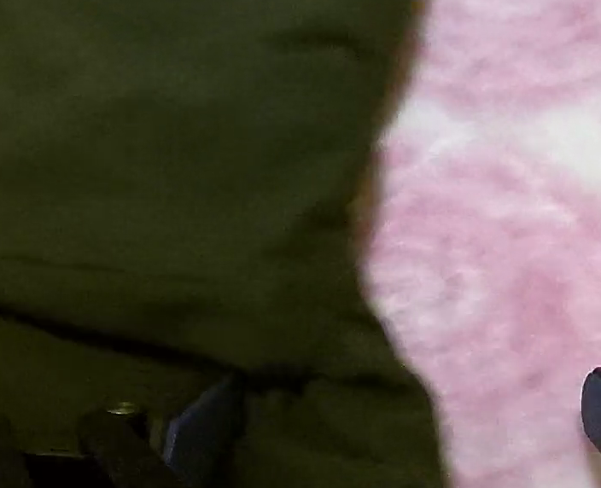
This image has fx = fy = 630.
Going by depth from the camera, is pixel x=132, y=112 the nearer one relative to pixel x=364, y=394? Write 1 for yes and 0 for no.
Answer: 0
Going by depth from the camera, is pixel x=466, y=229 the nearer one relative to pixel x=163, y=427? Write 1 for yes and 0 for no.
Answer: 0
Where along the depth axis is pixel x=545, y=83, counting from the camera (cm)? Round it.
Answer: Pixel x=545, y=83 sits about 18 centimeters away.
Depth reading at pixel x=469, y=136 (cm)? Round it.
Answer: Around 18 centimeters.
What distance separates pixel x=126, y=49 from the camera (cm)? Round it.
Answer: Roughly 20 centimeters from the viewpoint.
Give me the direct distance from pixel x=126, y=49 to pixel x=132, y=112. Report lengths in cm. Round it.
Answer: Around 3 centimeters, point to point.
